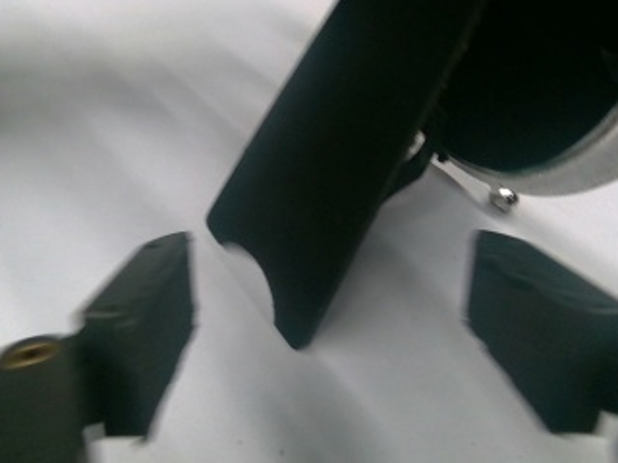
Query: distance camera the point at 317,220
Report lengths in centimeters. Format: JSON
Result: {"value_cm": 13.2}
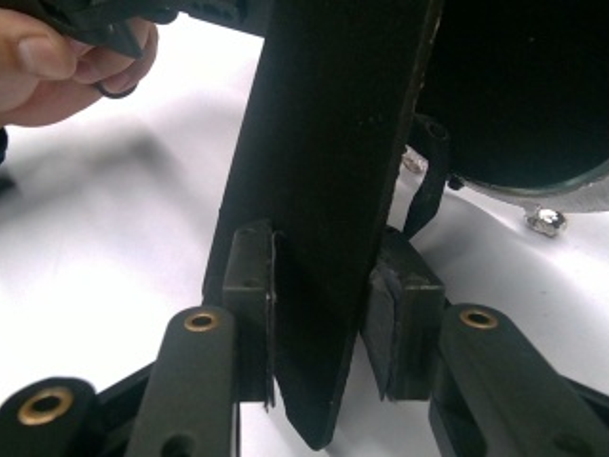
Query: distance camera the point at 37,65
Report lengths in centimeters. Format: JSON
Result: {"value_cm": 13.4}
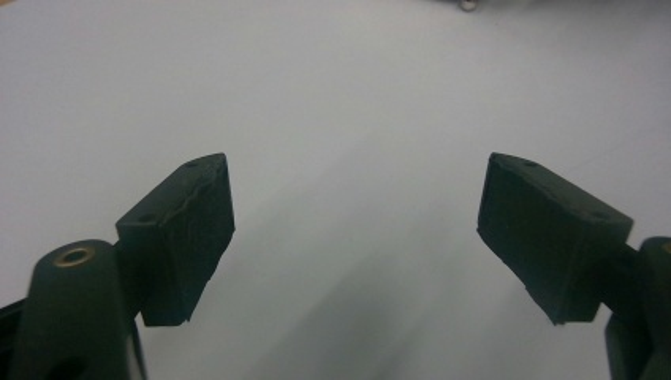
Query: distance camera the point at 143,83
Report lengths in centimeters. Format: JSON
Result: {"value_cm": 22.0}
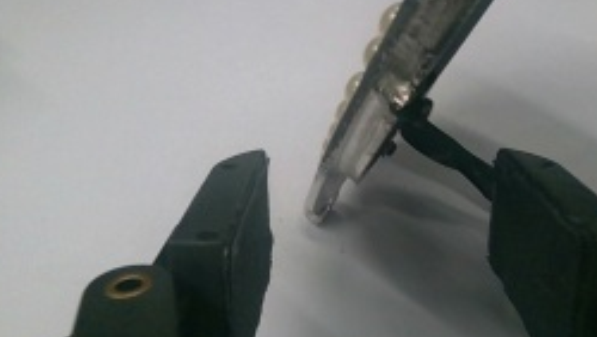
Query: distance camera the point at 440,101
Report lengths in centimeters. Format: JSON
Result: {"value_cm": 20.7}
